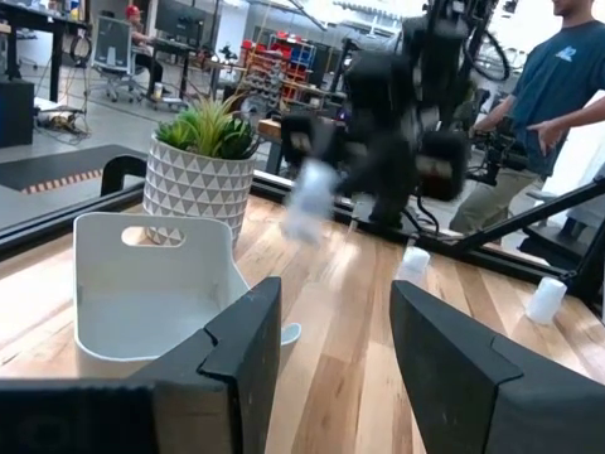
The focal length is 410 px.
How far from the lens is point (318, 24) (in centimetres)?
399.8

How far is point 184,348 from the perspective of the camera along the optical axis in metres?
0.069

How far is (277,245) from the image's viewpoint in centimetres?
61.0

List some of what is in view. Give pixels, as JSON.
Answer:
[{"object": "person", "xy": [566, 88]}]

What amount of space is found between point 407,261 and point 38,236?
45.5 cm

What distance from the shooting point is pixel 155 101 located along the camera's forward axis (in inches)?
175.81

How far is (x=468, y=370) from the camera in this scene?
0.064 metres

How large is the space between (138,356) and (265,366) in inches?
11.46

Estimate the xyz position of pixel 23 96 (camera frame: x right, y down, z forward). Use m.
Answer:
(-2.024, -0.946, 2.944)

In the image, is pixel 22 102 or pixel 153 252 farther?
pixel 22 102

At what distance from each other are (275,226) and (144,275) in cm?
30.1

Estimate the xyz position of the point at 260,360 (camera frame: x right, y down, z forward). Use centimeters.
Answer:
(-0.8, 2.6, 8.0)

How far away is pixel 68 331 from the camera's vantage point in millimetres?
345

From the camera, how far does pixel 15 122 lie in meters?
2.941

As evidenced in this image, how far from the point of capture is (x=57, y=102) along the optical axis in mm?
3776

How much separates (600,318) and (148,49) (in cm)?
471.0

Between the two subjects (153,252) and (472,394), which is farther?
(153,252)

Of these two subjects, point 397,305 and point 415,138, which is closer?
point 397,305
